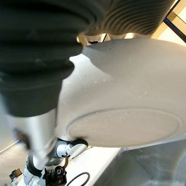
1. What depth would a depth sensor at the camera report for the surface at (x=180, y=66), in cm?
Its depth is about 8.3cm.
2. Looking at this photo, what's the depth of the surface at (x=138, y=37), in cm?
Close to 8.5cm.
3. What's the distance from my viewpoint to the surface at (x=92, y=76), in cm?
Looks like 9.2cm.
